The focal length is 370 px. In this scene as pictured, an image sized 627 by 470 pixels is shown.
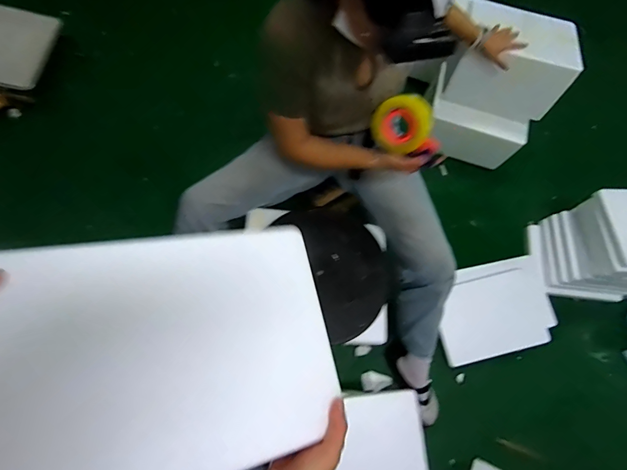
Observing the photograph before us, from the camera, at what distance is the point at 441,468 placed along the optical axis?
1.174 metres

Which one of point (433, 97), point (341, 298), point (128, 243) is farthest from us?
point (433, 97)

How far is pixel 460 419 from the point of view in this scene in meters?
1.222

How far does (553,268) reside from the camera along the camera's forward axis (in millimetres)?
1340

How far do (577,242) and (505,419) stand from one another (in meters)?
0.640

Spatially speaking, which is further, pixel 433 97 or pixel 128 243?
pixel 433 97

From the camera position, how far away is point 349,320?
1001 millimetres

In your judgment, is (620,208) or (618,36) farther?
(618,36)

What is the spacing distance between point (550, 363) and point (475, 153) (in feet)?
2.551

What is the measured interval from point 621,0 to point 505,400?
6.506 ft

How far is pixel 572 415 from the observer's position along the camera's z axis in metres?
1.217

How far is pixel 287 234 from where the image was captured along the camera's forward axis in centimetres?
49.3

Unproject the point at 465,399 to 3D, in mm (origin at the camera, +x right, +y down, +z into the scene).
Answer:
(505, 549, 1239)

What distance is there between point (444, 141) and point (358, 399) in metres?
0.916

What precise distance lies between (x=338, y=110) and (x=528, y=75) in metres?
0.709

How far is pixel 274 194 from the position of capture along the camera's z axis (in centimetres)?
107.7

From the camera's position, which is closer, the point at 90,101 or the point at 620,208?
the point at 620,208

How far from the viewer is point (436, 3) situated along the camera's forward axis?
1.753 ft

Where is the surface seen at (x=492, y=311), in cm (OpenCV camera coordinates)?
(60.6, 26.1, 126.3)

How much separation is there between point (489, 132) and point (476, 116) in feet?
0.270

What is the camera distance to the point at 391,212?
3.488 ft

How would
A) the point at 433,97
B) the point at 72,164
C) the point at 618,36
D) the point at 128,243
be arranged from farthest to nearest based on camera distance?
the point at 618,36 > the point at 72,164 > the point at 433,97 > the point at 128,243

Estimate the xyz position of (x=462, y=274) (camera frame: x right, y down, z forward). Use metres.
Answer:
(0.531, 0.142, 1.325)
